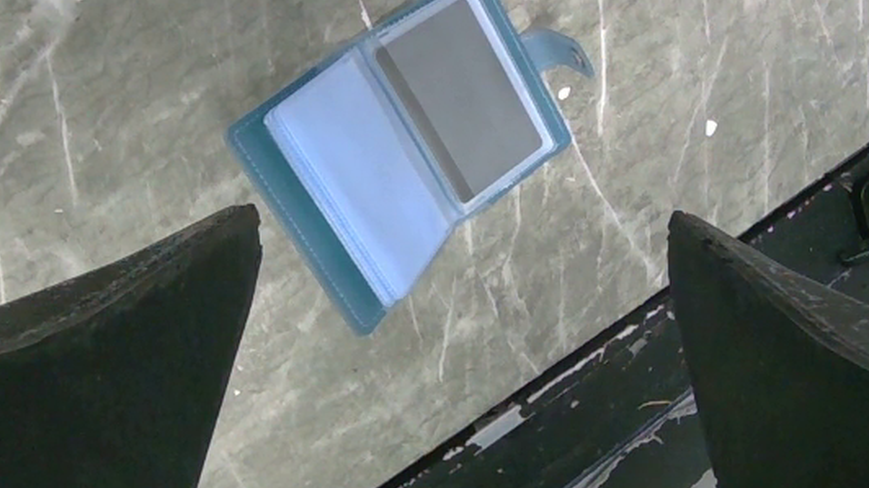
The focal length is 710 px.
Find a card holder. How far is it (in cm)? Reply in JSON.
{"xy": [417, 124], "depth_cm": 32.7}
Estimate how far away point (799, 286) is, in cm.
10.0
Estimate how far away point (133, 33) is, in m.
0.284
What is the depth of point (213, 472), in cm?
30.9
